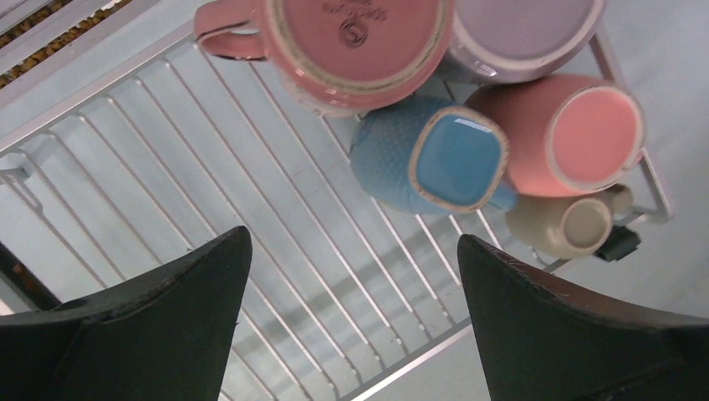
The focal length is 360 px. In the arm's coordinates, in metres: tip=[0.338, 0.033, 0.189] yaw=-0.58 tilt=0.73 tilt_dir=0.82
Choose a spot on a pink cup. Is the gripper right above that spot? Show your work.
Pink cup: at (355, 50)
Going straight down, the gripper lands at: (326, 189)
Error right in the image ≈ 0.005 m
Error up in the image ≈ 0.081 m
Image right, in the arm's axes = (cos(yaw), sin(yaw)) = (cos(-0.58), sin(-0.58)) = (0.836, -0.548)
Image up, in the arm's axes = (-sin(yaw), cos(yaw)) = (0.548, 0.836)
Move = error right × image right + error up × image up = 0.005 × (0.836, -0.548) + 0.081 × (0.548, 0.836) = (0.049, 0.065) m
Target = tip + move = (0.338, 0.033) + (0.049, 0.065) = (0.387, 0.098) m
Distance to move = √(0.049² + 0.065²) = 0.081 m
Lined up (within 0.02 m)? 0.081 ≥ 0.02, so no
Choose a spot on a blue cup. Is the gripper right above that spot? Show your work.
Blue cup: at (429, 149)
Going straight down, the gripper lands at: (326, 189)
Error right in the image ≈ 0.042 m
Error up in the image ≈ 0.037 m
Image right, in the arm's axes = (cos(yaw), sin(yaw)) = (cos(-0.58), sin(-0.58)) = (0.836, -0.548)
Image up, in the arm's axes = (-sin(yaw), cos(yaw)) = (0.548, 0.836)
Move = error right × image right + error up × image up = 0.042 × (0.836, -0.548) + 0.037 × (0.548, 0.836) = (0.055, 0.008) m
Target = tip + move = (0.338, 0.033) + (0.055, 0.008) = (0.393, 0.041) m
Distance to move = √(0.055² + 0.008²) = 0.056 m
Lined up (within 0.02 m)? 0.056 ≥ 0.02, so no
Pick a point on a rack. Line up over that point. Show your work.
Rack: at (178, 154)
Going straight down, the gripper lands at: (326, 189)
Error right in the image ≈ -0.125 m
Error up in the image ≈ 0.033 m
Image right, in the arm's axes = (cos(yaw), sin(yaw)) = (cos(-0.58), sin(-0.58)) = (0.836, -0.548)
Image up, in the arm's axes = (-sin(yaw), cos(yaw)) = (0.548, 0.836)
Move = error right × image right + error up × image up = -0.125 × (0.836, -0.548) + 0.033 × (0.548, 0.836) = (-0.086, 0.096) m
Target = tip + move = (0.338, 0.033) + (-0.086, 0.096) = (0.252, 0.129) m
Distance to move = √((-0.086)² + 0.096²) = 0.129 m
Lined up to begin with (within 0.02 m)? 0.129 ≥ 0.02, so no
